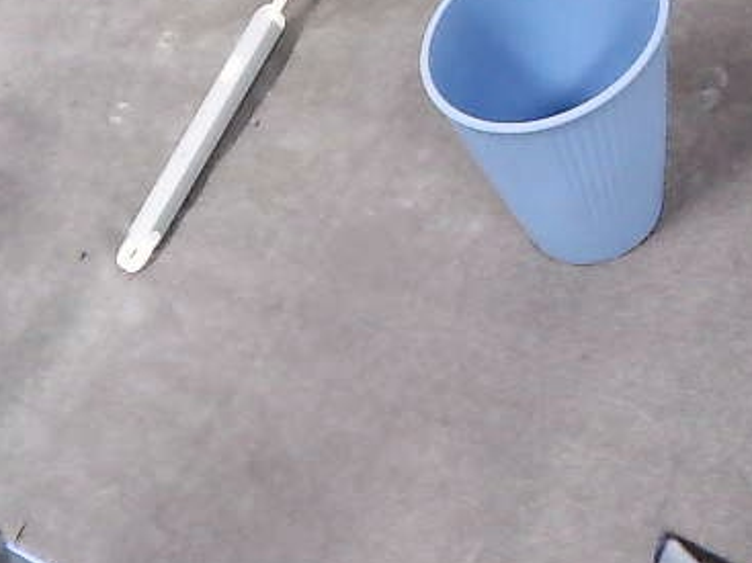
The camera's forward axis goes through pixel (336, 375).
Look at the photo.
Compute the offset of the cup from the fingertips (where they meet when closed) in the camera frame, x right, y down, z forward, in cm.
(8.1, -15.4, 22.5)

What is the vector from the point where the gripper's fingertips close together to the handle? Camera axes: x right, y down, z forward. Unit: cm.
(-4.0, -21.8, 38.1)

